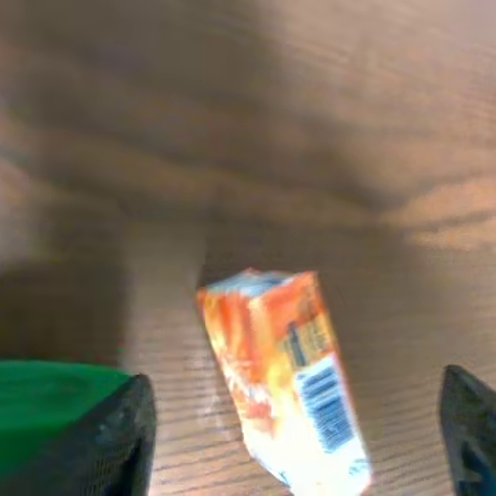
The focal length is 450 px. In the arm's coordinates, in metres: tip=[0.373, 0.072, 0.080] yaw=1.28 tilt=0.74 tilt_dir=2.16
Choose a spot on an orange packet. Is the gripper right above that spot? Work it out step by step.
Orange packet: pixel (287, 379)
Spot straight below the gripper: (175, 361)
Gap right in the picture ~ 0.019 m
Gap up in the picture ~ -0.001 m
Picture right, in the arm's axes = (cos(yaw), sin(yaw)) = (cos(1.28), sin(1.28)) = (0.287, 0.958)
Picture up, in the arm's axes = (-sin(yaw), cos(yaw)) = (-0.958, 0.287)
Move = gap right * picture right + gap up * picture up = 0.019 * (0.287, 0.958) + (-0.001) * (-0.958, 0.287) = (0.006, 0.018) m
Target = tip + move = (0.373, 0.072) + (0.006, 0.018) = (0.379, 0.090) m
Distance to move = sqrt(0.006**2 + 0.018**2) = 0.019 m
Lined up (within 0.02 m)? 0.019 < 0.02, so yes
